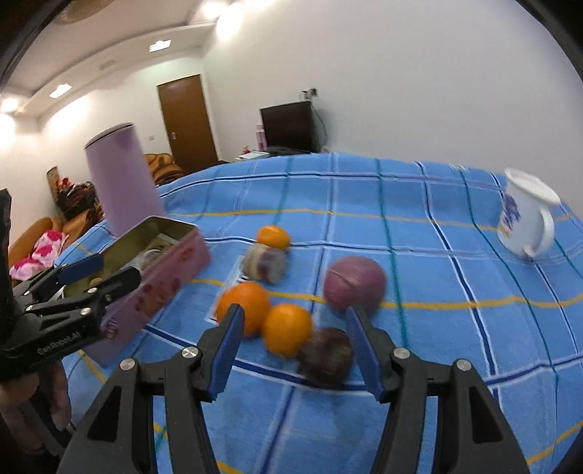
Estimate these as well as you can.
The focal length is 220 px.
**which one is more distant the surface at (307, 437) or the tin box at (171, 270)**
In terms of distance to the camera, between the surface at (307, 437) and the tin box at (171, 270) the larger belongs to the tin box at (171, 270).

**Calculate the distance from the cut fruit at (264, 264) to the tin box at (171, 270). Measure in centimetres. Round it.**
Taking depth into account, the cut fruit at (264, 264) and the tin box at (171, 270) are 11 cm apart.

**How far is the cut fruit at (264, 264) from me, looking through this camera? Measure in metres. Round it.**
The depth of the cut fruit at (264, 264) is 0.20 m.

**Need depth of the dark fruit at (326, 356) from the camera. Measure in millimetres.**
The camera is separated from the dark fruit at (326, 356) by 125 mm.

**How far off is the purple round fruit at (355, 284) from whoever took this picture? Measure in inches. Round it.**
Looking through the camera, the purple round fruit at (355, 284) is about 6 in away.

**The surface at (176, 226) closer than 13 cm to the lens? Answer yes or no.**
no

